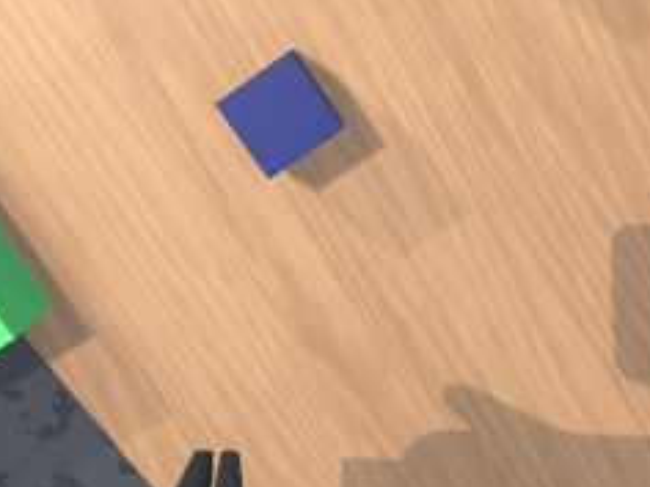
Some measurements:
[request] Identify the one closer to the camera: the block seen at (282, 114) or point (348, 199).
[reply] That's the block seen at (282, 114).
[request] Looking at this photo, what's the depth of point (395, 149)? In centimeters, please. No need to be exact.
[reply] I'd estimate 18 cm.
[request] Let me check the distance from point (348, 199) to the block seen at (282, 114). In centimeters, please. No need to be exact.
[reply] About 4 cm apart.
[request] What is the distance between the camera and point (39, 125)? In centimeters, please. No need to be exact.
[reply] Somewhere near 17 cm.
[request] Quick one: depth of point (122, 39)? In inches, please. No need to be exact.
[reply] Approximately 7 in.
